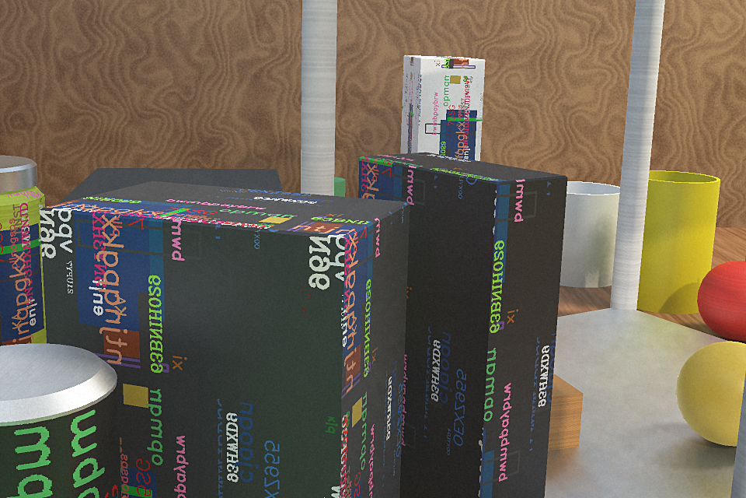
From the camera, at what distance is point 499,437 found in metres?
0.377

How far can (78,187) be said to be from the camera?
828mm

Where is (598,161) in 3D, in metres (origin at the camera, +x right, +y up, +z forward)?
(0.289, 0.112, 1.181)

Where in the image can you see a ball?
[713, 391]

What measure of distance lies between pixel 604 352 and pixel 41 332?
38.0 cm

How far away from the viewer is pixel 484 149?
46.33 inches

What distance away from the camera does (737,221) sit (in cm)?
119.9

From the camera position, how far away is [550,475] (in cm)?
46.7

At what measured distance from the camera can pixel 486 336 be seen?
36.3cm

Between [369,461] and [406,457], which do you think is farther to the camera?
[406,457]

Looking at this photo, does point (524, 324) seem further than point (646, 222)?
No

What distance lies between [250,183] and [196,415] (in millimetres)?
614

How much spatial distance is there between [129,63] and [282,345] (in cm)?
96.2

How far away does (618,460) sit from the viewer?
1.596ft

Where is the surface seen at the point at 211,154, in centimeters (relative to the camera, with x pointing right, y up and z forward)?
(-20.6, 12.0, 117.6)

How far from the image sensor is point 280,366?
26.8 cm

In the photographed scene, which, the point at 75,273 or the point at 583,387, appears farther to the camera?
the point at 583,387

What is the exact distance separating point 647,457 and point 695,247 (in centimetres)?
34.5
